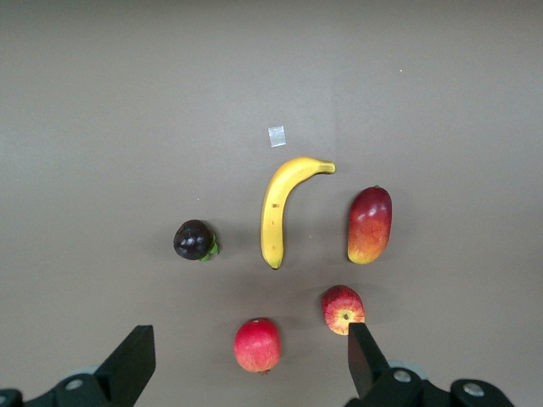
Locate a banana and estimate the distance from the camera (millimeters).
column 273, row 209, 494 mm

What's the distance to pixel column 103, row 159 from the camera position?
530 mm

